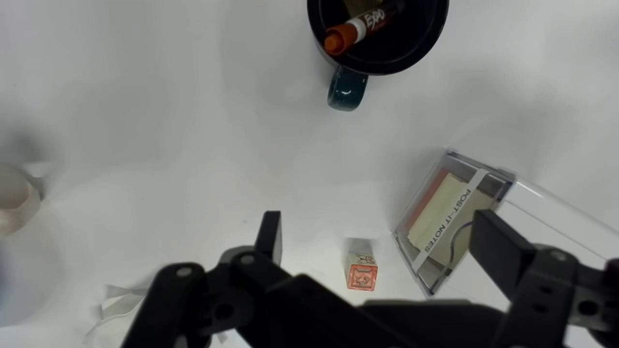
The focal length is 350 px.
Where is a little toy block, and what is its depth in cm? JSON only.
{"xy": [362, 277], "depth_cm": 38.5}
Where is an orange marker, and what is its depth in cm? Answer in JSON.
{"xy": [358, 31], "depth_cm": 26.6}
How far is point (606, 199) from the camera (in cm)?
39.9
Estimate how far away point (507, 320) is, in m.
0.078
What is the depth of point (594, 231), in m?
0.262
